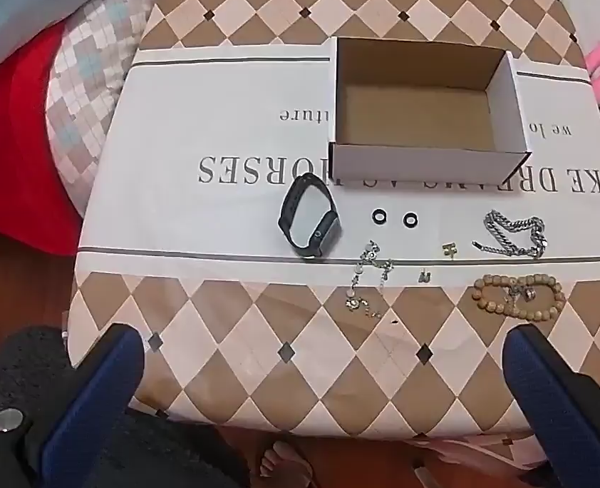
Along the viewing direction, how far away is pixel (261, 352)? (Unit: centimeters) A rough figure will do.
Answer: About 37 cm from the camera.
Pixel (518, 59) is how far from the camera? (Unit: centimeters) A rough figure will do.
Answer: It's 44 cm away.
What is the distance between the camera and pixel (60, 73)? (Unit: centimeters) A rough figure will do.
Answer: About 42 cm.
